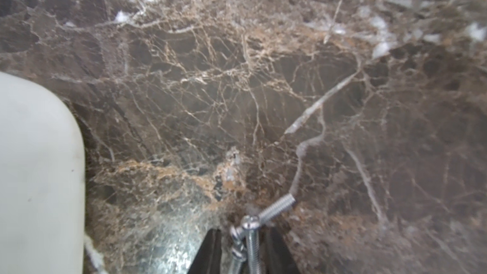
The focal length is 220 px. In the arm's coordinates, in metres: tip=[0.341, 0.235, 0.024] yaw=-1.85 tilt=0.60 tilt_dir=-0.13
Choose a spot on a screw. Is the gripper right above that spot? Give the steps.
Screw: at (251, 224)
Going straight down, the gripper lands at: (241, 237)
Offset right in the picture ≈ 0.005 m
Offset up in the picture ≈ 0.005 m
Picture right, in the arm's axes = (cos(yaw), sin(yaw)) = (cos(-1.85), sin(-1.85)) = (-0.276, -0.961)
Picture up, in the arm's axes = (-sin(yaw), cos(yaw)) = (0.961, -0.276)
Move = offset right * picture right + offset up * picture up = 0.005 * (-0.276, -0.961) + 0.005 * (0.961, -0.276) = (0.003, -0.006) m
Target = tip + move = (0.341, 0.235) + (0.003, -0.006) = (0.344, 0.229) m
Distance to move = sqrt(0.003^2 + (-0.006)^2) = 0.007 m
Lined up (within 0.02 m)? 0.007 < 0.02, so yes
